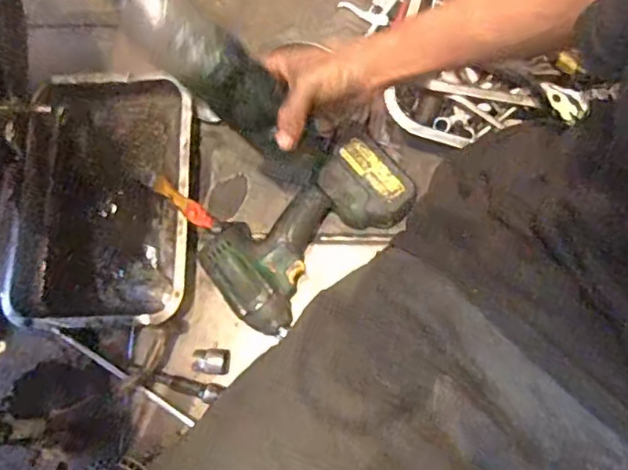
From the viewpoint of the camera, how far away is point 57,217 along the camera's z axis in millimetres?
726

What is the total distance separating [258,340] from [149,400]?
14.4cm

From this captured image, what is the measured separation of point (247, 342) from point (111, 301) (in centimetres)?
17.1

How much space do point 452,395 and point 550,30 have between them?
286mm

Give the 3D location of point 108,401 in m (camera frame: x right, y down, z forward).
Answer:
(-0.242, 0.196, 0.684)

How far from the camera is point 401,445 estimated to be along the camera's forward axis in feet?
0.900

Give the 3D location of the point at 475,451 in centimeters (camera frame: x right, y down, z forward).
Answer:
(8.2, 11.0, 29.5)

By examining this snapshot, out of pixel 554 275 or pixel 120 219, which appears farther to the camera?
pixel 120 219

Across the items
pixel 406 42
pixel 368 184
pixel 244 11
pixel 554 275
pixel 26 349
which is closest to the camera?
pixel 554 275

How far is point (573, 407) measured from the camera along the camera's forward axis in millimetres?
309

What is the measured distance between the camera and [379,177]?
64.8 cm

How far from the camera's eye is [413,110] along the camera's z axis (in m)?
0.714

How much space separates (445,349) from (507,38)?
264 mm

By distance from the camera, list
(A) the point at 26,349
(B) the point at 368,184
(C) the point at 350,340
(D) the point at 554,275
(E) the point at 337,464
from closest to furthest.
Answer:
(E) the point at 337,464 → (C) the point at 350,340 → (D) the point at 554,275 → (B) the point at 368,184 → (A) the point at 26,349

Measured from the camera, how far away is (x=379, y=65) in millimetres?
499

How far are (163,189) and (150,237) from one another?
0.248 ft

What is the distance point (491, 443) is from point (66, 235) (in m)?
0.594

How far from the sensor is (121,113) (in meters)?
0.769

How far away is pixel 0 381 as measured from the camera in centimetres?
69.5

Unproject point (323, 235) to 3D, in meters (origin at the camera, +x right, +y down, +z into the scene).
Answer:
(0.013, 0.001, 0.727)

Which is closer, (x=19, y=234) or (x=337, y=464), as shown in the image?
(x=337, y=464)

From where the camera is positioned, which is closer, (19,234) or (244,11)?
(19,234)

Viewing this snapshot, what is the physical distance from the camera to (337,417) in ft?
0.877
